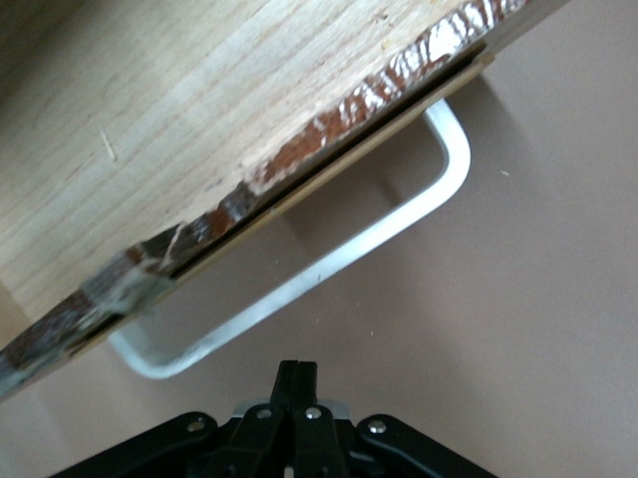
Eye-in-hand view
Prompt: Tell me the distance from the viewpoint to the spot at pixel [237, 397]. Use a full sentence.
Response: The camera sees the spot at pixel [237, 397] at a depth of 0.34 m.

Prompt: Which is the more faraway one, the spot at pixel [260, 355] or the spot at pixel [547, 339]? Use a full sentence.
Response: Between the spot at pixel [547, 339] and the spot at pixel [260, 355], the one that lies farther from the camera is the spot at pixel [260, 355].

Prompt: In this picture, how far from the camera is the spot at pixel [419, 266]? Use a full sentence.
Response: The spot at pixel [419, 266] lies at roughly 0.29 m from the camera.

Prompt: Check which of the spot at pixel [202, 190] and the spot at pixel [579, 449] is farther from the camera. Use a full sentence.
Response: Looking at the spot at pixel [202, 190] and the spot at pixel [579, 449], the one further back is the spot at pixel [579, 449].

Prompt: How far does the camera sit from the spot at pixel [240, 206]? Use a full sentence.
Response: The spot at pixel [240, 206] is at a depth of 0.12 m.

